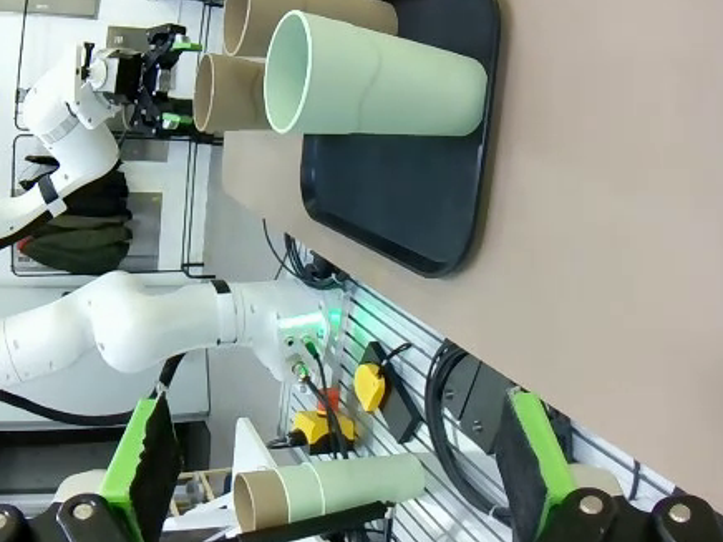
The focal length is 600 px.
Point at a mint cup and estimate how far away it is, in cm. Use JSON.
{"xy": [339, 77], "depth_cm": 38.2}
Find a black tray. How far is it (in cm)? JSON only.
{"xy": [402, 196], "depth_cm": 56.7}
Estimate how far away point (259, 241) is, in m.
3.534
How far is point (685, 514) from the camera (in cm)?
8.8
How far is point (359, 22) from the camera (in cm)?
54.2
